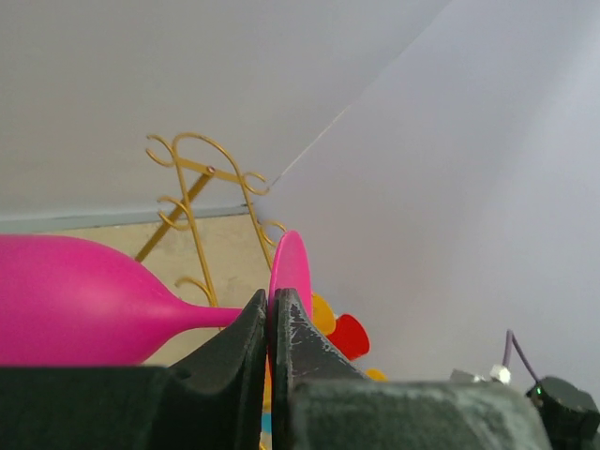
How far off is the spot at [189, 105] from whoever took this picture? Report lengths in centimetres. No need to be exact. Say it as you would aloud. Sixty-three centimetres
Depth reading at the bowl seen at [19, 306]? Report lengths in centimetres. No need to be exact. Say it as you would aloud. Sixteen centimetres
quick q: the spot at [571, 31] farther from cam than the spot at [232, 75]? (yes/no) Yes
